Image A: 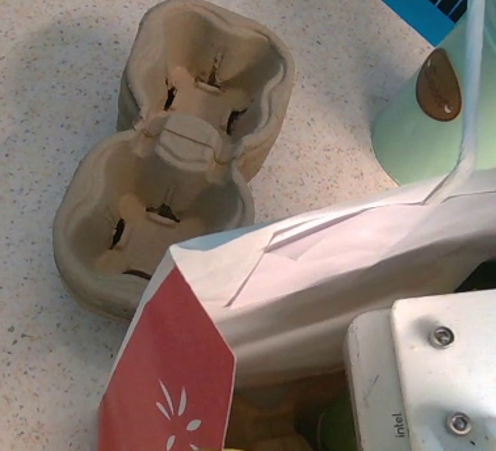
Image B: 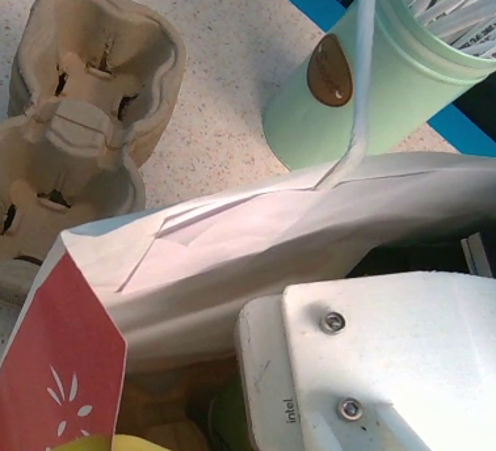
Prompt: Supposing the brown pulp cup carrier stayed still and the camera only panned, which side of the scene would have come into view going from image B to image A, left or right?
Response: left

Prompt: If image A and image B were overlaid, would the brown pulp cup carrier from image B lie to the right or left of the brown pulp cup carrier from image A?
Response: left

